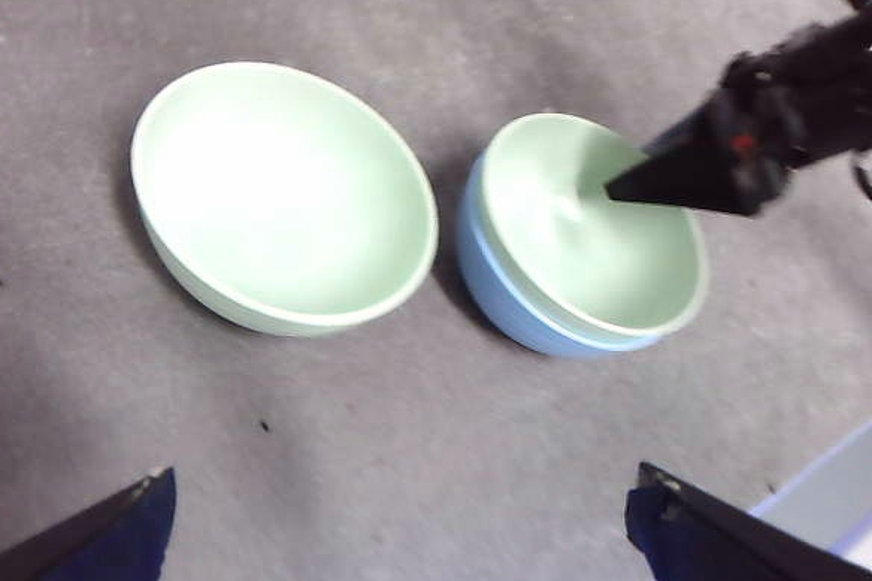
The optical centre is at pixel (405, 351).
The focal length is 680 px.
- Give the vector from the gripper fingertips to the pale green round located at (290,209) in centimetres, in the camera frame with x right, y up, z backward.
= (-6.0, 10.2, -22.3)
